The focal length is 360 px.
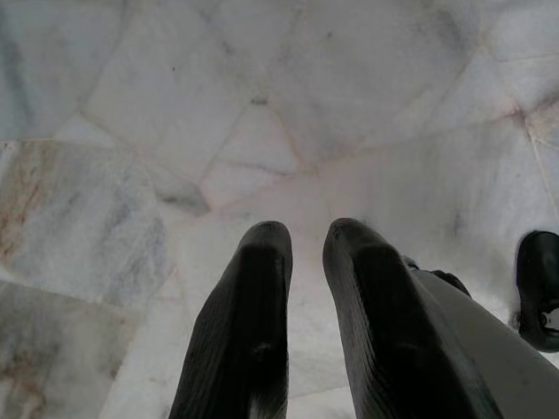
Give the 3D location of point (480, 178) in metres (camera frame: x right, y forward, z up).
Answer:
(0.354, 0.625, 0.054)

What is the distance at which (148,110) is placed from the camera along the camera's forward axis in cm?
75.0

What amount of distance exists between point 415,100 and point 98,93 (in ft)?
2.174

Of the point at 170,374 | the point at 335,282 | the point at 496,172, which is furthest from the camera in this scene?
the point at 170,374

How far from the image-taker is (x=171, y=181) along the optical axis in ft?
2.408

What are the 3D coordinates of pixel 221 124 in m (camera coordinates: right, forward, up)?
(-0.114, 0.716, 0.169)

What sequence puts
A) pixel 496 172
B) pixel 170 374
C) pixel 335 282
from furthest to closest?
pixel 170 374
pixel 496 172
pixel 335 282

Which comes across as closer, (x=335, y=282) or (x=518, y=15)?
(x=335, y=282)

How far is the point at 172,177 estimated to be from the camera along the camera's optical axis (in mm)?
734

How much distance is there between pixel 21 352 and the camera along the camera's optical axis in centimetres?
80.1

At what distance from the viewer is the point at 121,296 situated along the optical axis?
0.754 meters

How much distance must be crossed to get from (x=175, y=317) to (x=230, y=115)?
0.424 meters

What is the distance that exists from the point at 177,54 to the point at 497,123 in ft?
2.064

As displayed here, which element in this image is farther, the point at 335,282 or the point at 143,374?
the point at 143,374

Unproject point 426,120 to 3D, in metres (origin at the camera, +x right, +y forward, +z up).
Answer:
(0.267, 0.645, 0.160)

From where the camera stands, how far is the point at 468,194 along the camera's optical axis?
628 millimetres

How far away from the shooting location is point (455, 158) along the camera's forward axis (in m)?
0.634

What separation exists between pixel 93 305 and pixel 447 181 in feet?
2.475

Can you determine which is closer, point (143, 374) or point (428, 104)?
point (428, 104)

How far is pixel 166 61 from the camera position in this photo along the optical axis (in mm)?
746

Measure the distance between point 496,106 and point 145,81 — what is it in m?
0.684

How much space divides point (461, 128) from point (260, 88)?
14.90 inches

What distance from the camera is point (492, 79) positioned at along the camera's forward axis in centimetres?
62.8
